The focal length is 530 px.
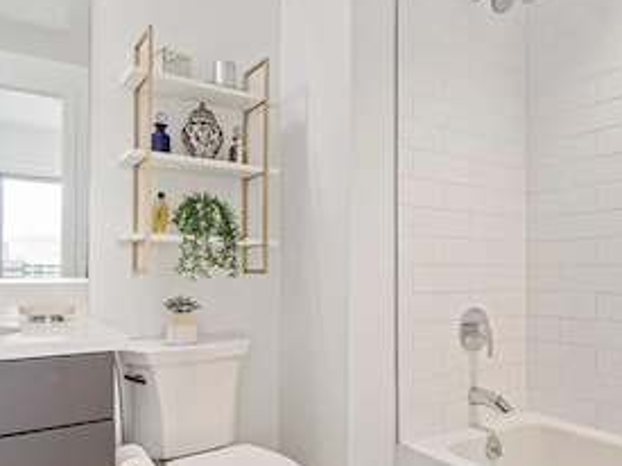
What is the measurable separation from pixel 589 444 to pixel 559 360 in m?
0.35

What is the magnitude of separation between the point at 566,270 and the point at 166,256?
1.63 meters

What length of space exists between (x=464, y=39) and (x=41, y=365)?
1949 millimetres

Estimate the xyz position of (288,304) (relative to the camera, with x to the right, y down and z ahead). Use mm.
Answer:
(-82, 303, 2198)

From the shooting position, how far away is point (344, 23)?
1930 mm

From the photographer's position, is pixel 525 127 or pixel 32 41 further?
pixel 525 127

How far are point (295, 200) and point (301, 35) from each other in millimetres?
669

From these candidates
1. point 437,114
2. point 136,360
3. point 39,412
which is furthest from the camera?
point 437,114

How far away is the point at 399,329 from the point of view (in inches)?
76.2

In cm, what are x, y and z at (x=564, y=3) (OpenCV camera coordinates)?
(111, -99, 227)

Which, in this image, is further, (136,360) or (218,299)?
(218,299)

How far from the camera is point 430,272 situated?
203 centimetres

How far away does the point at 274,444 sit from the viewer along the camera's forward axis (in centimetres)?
219

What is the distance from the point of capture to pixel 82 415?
1258mm

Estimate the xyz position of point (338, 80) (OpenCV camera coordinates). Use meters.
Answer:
(0.11, -0.55, 1.95)

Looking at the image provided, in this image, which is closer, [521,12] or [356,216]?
[356,216]

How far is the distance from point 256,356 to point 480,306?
0.96 m

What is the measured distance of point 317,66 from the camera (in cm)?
208

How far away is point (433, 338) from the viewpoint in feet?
6.58

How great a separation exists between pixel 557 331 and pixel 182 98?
181cm

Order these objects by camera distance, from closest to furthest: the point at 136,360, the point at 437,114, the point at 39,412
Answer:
the point at 39,412, the point at 136,360, the point at 437,114

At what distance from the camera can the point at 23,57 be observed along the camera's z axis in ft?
5.98

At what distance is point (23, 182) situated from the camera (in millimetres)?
1789
